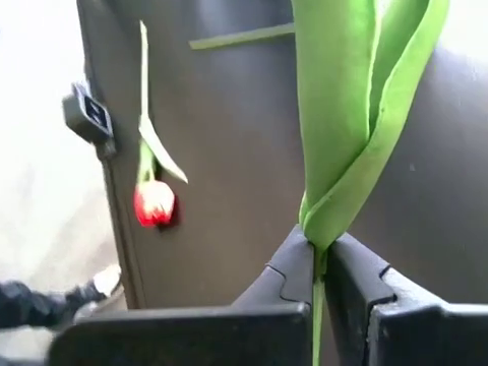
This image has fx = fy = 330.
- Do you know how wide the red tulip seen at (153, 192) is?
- 3.8 centimeters
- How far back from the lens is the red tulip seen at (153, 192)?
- 33.7 centimeters
